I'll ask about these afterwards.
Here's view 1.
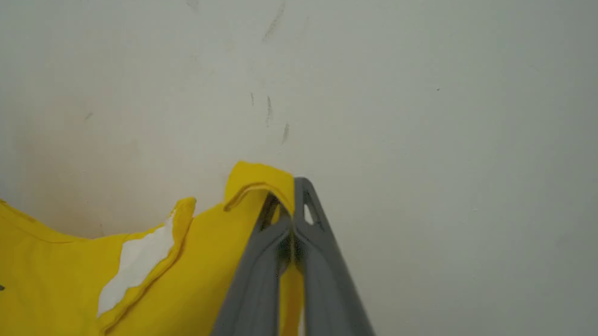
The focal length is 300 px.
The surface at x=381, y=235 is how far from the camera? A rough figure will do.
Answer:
~23cm
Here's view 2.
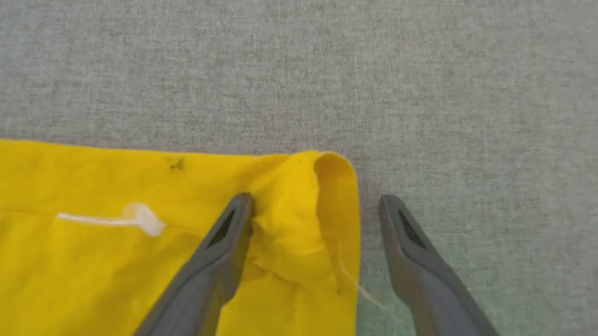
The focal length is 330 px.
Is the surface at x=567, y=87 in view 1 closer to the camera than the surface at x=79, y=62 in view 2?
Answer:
nope
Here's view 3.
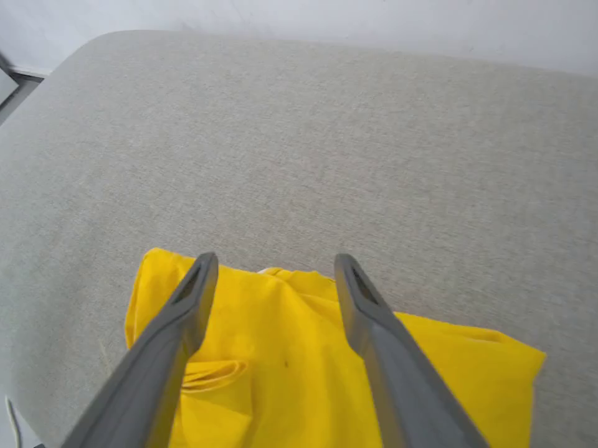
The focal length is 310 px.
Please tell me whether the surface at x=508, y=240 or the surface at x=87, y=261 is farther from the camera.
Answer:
the surface at x=87, y=261
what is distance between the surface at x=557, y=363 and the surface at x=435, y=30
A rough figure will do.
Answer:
~43cm
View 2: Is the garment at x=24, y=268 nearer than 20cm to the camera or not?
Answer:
yep
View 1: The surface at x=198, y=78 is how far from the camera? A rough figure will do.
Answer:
~24cm
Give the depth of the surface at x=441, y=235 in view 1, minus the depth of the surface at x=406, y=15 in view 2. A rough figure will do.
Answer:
10cm
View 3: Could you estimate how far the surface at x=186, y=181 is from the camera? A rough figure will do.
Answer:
~28cm
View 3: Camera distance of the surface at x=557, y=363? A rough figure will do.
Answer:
~16cm
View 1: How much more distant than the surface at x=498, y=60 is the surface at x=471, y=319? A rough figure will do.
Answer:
~6cm
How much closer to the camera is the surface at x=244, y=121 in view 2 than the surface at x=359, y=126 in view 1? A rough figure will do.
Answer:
10cm
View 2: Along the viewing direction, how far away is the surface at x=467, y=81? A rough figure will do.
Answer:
~12cm
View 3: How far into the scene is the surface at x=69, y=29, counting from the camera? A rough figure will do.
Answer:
~91cm
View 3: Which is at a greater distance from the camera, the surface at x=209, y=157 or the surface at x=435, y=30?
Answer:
the surface at x=435, y=30
